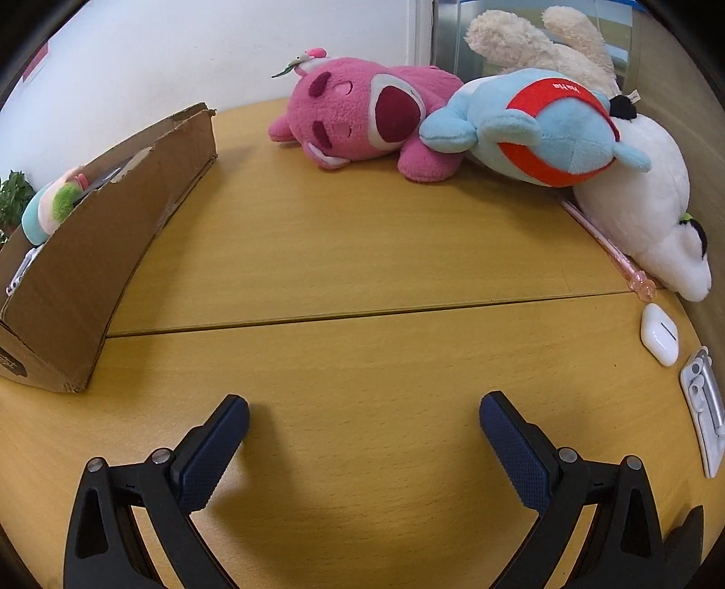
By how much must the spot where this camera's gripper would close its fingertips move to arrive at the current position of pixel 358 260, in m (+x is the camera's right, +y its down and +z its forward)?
(-0.003, -0.065, 0.021)

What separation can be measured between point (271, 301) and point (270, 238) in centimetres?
5.2

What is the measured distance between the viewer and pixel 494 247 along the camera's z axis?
0.519 ft

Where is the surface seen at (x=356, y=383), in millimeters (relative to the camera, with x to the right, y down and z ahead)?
(-3, 29, 111)

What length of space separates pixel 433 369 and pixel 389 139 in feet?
0.641

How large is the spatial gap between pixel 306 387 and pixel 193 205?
0.211 meters

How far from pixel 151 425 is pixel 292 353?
0.083 meters

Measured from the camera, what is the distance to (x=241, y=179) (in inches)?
8.83

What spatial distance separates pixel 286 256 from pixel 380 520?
0.463 feet

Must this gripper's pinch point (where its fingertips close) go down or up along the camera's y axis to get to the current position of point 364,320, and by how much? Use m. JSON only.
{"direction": "up", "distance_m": 0.033}

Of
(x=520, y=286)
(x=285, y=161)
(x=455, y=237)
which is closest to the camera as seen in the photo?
(x=520, y=286)

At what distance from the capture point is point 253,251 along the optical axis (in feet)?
0.521

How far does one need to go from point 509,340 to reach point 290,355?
10.3cm

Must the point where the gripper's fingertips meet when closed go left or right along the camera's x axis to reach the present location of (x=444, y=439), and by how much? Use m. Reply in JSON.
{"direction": "right", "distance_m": 0.031}

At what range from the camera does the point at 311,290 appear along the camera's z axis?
5.45 inches

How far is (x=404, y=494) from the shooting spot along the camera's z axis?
8.6 centimetres

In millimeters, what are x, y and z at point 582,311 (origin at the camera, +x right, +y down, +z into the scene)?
(131, -1, 128)

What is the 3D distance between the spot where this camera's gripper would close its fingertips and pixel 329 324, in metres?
0.036

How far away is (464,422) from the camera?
0.330ft

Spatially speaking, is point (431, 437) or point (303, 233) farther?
point (303, 233)

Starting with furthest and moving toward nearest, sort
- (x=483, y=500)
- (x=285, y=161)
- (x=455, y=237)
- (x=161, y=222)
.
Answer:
1. (x=285, y=161)
2. (x=161, y=222)
3. (x=455, y=237)
4. (x=483, y=500)

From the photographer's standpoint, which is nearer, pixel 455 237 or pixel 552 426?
pixel 552 426

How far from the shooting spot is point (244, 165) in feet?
0.809

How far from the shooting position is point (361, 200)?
0.614 ft

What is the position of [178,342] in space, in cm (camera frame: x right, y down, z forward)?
(-9.9, 1.6, 12.5)

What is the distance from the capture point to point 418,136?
0.199 m
